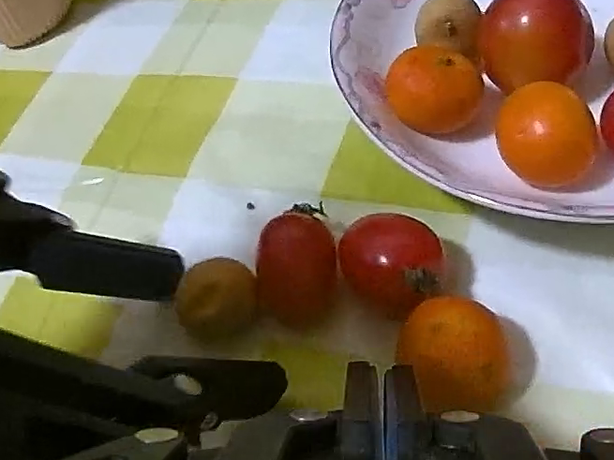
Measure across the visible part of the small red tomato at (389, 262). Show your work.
True size: about 2.9 cm
Endpoints: (357, 295), (427, 226)
Apparent size = sqrt((427 - 357)^2 + (295 - 226)^2) = 98 px
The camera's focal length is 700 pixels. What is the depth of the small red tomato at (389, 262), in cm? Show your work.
Distance = focal length * true size / apparent size = 700 * 2.9 / 98 = 20.7 cm
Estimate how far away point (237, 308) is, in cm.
21.3
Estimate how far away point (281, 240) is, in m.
0.21
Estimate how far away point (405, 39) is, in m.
0.27
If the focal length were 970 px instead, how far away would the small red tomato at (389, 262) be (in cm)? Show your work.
Distance = focal length * true size / apparent size = 970 * 2.9 / 98 = 28.7 cm
